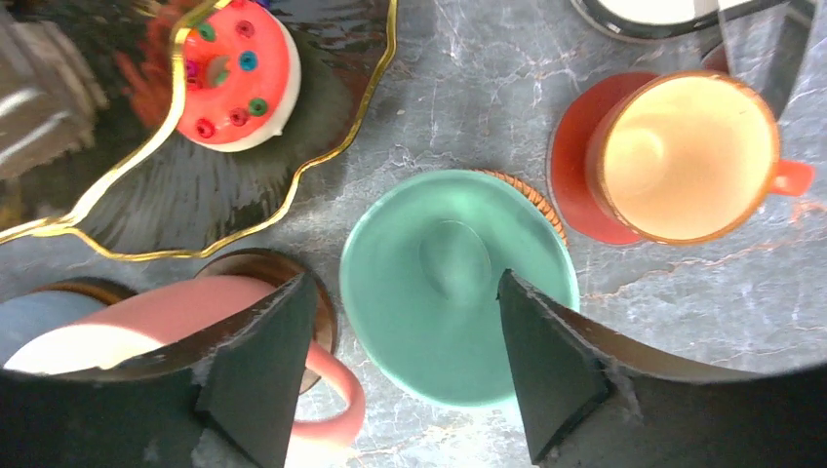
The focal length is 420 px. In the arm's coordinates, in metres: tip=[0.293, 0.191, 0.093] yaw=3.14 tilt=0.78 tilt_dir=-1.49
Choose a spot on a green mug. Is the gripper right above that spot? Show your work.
Green mug: at (452, 228)
Where the gripper would land: (417, 256)
Gap right in the picture ≈ 0.017 m
Gap up in the picture ≈ 0.013 m
Picture right, in the arm's axes = (cos(yaw), sin(yaw)) = (cos(3.14), sin(3.14)) = (-1.000, 0.002)
Picture up, in the arm's axes = (-sin(yaw), cos(yaw)) = (-0.002, -1.000)
Move = gap right · picture right + gap up · picture up = 0.017 · (-1.000, 0.002) + 0.013 · (-0.002, -1.000) = (-0.017, -0.013) m
New position = tip + move = (0.293, 0.191) + (-0.017, -0.013) = (0.276, 0.178) m
Length of the move = √((-0.017)² + (-0.013)²) = 0.021 m
Lined up (within 0.02 m)? 0.021 ≥ 0.02, so no
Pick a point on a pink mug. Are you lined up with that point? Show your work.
Pink mug: at (150, 321)
Where the gripper would land: (417, 256)
Gap right in the picture ≈ -0.080 m
Gap up in the picture ≈ -0.008 m
Picture right, in the arm's axes = (cos(yaw), sin(yaw)) = (cos(3.14), sin(3.14)) = (-1.000, 0.002)
Picture up, in the arm's axes = (-sin(yaw), cos(yaw)) = (-0.002, -1.000)
Move = gap right · picture right + gap up · picture up = -0.080 · (-1.000, 0.002) + (-0.008) · (-0.002, -1.000) = (0.080, 0.008) m
New position = tip + move = (0.293, 0.191) + (0.080, 0.008) = (0.373, 0.199) m
Length of the move = √(0.080² + 0.008²) = 0.080 m
Lined up (within 0.02 m)? 0.080 ≥ 0.02, so no
